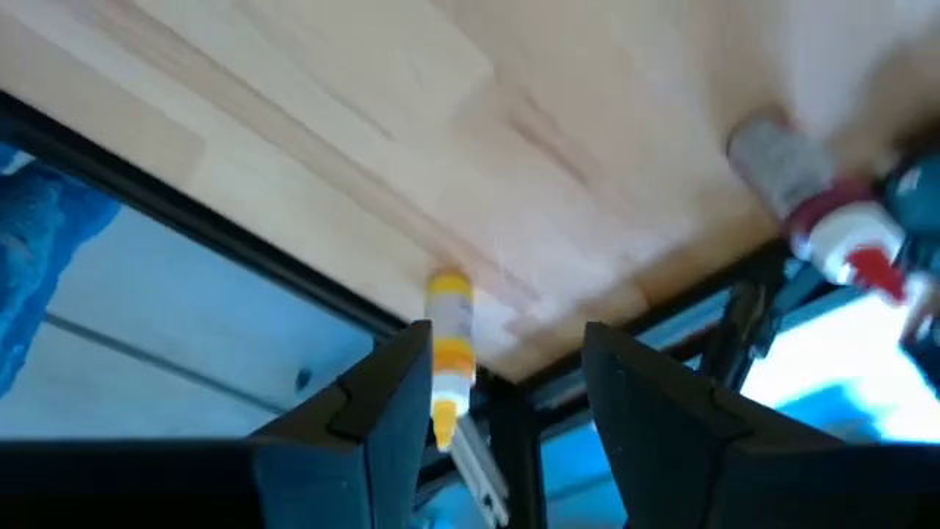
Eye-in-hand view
Query: With respect to the gripper, is the bottle at (x=846, y=235) located on the left or on the right? Tell me briefly.
Result: Right for the bottle at (x=846, y=235).
Query: How deep is the bottle at (x=846, y=235) relative to the fingertips, in the gripper's pointing direction? Tell me briefly.
Result: Around 84 millimetres to go.
